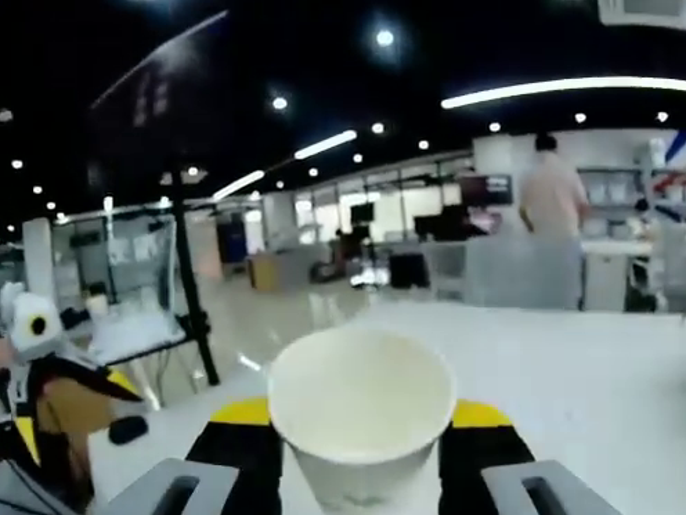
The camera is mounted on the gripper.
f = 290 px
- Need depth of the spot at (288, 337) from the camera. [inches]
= 118.6
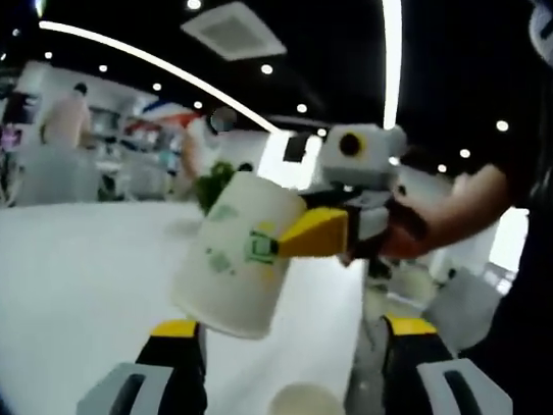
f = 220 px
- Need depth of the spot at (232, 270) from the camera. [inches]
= 4.0
